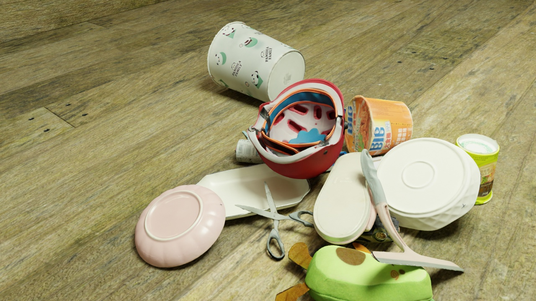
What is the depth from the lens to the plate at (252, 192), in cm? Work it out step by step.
Edges: (197, 183), (309, 189)
True span across the line of sight ≈ 25.2 cm
Span in the image = sqrt((309 - 197)^2 + (189 - 183)^2) = 112 px
Focal length ≈ 380 px
Depth = focal length * true span / span in the image = 380 * 25.2 / 112 = 85.5 cm
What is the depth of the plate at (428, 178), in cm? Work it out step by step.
Edges: (377, 175), (481, 176)
True span across the line of sight ≈ 20.7 cm
Span in the image = sqrt((481 - 377)^2 + (176 - 175)^2) = 104 px
Depth = focal length * true span / span in the image = 380 * 20.7 / 104 = 75.6 cm
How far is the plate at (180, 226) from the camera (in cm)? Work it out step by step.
Edges: (136, 225), (224, 224)
True span across the line of sight ≈ 17.6 cm
Span in the image = sqrt((224 - 136)^2 + (225 - 224)^2) = 88 px
Depth = focal length * true span / span in the image = 380 * 17.6 / 88 = 76.0 cm
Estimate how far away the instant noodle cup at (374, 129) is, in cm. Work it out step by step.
Edges: (345, 122), (412, 122)
True span across the line of sight ≈ 15.8 cm
Span in the image = 412 - 345 = 67 px
Depth = focal length * true span / span in the image = 380 * 15.8 / 67 = 89.6 cm
